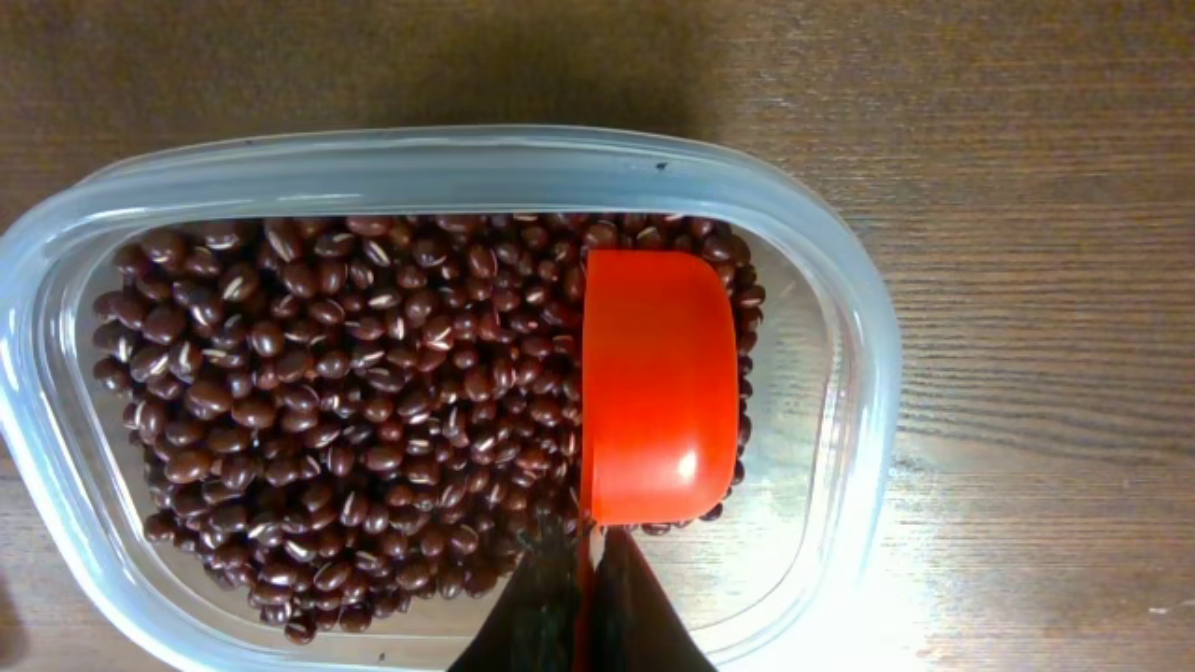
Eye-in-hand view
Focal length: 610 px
The object referred to as the scoop is roughly 5.1 cm long.
The scoop is roughly 2.8 cm across.
From the lens, the scoop is about 10.8 cm away.
